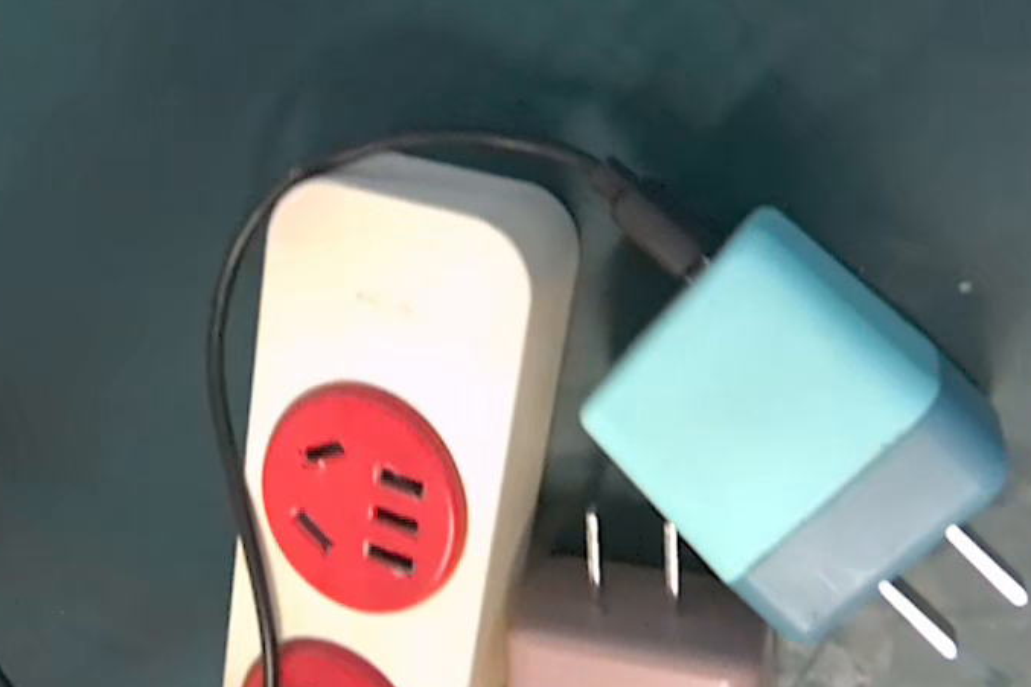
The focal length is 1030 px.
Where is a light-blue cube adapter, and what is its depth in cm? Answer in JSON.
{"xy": [794, 422], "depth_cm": 14.3}
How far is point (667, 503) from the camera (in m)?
0.15
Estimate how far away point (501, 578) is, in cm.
17.0
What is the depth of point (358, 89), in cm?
18.8
